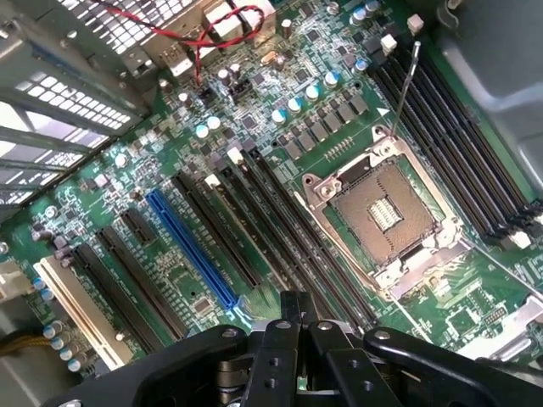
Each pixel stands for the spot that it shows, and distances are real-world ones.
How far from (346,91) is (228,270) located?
0.141 meters

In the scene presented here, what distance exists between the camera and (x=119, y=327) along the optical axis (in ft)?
0.740

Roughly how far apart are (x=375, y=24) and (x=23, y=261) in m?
0.283

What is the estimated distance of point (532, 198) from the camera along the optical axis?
8.64 inches

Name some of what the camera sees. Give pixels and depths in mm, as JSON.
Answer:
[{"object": "empty processor socket", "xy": [383, 212], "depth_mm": 221}]

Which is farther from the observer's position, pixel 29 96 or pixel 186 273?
pixel 186 273

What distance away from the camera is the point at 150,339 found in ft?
0.723

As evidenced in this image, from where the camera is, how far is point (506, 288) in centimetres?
22.4

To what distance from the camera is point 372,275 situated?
0.221 meters

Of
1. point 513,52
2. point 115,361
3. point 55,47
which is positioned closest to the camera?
point 55,47

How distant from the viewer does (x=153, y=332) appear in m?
0.224

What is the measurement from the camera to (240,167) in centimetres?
21.1

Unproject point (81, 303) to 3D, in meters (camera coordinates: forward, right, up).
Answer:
(0.212, -0.122, -0.062)

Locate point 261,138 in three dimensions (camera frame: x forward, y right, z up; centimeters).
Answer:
(22.0, -0.6, 4.5)

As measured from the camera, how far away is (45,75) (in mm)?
128

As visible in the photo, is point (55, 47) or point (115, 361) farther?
point (115, 361)

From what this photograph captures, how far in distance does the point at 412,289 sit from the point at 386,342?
0.452 feet
